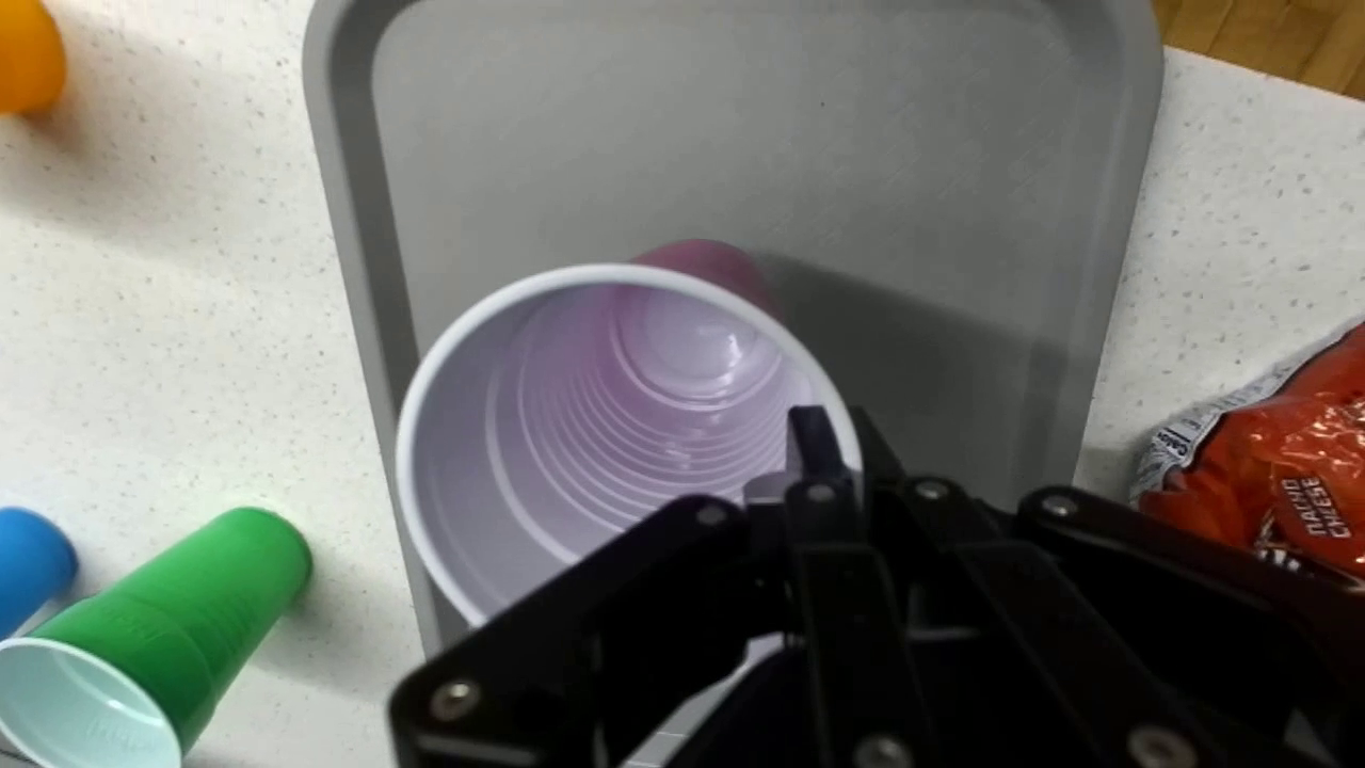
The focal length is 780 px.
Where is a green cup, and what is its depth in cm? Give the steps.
Location: (167, 654)
Endpoints: (120, 580), (204, 726)
Size in pixels = sqrt((204 - 120)^2 + (726 - 580)^2) = 168 px
Real size: about 7.6 cm
Distance from the camera = focal length * real size / size in pixels = 780 * 7.6 / 168 = 35.3 cm
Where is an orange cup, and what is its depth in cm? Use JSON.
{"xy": [26, 57], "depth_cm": 31.3}
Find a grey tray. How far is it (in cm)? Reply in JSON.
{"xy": [893, 140], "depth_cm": 28.6}
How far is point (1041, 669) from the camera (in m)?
0.080
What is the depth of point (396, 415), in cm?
36.0
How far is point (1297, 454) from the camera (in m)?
0.268
